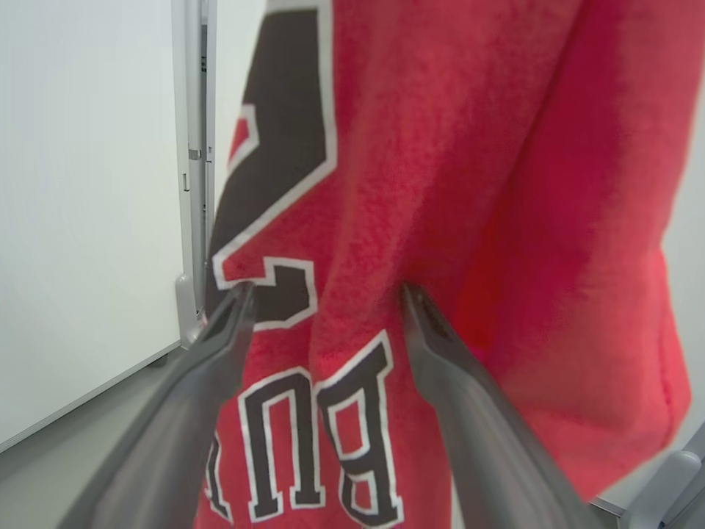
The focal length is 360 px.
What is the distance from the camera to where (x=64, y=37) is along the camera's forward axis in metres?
0.458

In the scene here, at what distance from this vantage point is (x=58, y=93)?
47.0 cm

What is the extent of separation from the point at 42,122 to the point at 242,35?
0.380 m

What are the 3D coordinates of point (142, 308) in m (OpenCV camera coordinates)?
(-0.437, 0.089, 0.697)

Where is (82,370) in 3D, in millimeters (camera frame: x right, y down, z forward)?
(-510, 199, 608)

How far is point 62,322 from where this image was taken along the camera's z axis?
55.2 centimetres

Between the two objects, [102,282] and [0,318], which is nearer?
[0,318]

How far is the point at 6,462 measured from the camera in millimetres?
545

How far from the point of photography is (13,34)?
40.5 cm

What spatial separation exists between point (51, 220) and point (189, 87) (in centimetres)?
35.3

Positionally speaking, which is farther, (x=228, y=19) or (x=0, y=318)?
(x=228, y=19)

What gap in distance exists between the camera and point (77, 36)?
473 mm

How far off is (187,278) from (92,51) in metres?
0.442

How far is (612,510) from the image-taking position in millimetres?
619

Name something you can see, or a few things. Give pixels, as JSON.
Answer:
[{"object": "lettered cloth", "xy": [322, 294]}]

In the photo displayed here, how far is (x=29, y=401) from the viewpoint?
1.731 ft

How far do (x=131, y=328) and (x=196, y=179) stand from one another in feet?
1.139

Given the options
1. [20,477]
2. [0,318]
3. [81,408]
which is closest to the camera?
[0,318]
